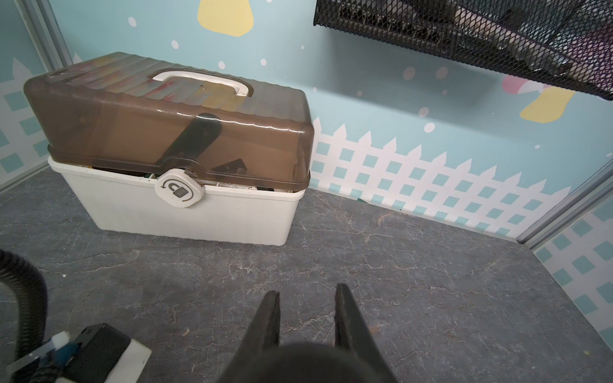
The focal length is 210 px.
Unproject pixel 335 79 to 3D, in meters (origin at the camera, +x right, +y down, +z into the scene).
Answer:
(0.069, -0.202, 0.437)

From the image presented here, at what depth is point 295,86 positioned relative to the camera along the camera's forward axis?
1.491 feet

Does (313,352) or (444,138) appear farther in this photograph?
(444,138)

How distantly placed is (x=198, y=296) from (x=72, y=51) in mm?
567

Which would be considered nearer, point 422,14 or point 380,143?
point 422,14

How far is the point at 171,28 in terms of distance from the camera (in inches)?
16.51

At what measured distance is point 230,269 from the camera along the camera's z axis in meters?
0.350

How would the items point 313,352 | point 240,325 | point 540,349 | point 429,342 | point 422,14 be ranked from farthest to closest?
1. point 540,349
2. point 429,342
3. point 240,325
4. point 422,14
5. point 313,352

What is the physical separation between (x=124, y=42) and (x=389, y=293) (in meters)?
0.697

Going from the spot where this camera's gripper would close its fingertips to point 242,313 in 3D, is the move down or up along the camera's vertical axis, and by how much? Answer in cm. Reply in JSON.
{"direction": "down", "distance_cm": 11.9}

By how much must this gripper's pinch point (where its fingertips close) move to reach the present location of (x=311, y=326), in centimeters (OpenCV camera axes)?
(0.9, 14.1, 21.9)

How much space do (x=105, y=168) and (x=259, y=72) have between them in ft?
1.019

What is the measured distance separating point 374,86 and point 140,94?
0.394 meters

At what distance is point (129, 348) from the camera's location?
163 millimetres

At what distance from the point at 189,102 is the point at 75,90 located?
0.362ft

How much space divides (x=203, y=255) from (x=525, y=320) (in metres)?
0.594

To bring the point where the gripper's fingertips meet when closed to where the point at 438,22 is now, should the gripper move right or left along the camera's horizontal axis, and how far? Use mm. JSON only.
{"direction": "right", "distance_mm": 144}

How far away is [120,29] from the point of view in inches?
16.92

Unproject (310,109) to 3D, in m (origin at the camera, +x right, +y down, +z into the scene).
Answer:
(0.020, -0.158, 0.478)

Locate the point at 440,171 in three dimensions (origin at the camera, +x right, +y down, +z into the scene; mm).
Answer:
(340, -33, 524)

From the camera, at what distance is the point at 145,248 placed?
346 mm

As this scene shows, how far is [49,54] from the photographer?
1.442 feet

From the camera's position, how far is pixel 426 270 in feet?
1.420

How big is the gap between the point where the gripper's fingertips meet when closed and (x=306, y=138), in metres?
0.205

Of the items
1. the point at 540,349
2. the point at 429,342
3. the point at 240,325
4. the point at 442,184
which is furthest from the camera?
the point at 442,184

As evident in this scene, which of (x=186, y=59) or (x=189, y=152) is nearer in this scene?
(x=189, y=152)

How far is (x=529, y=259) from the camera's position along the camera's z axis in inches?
20.69
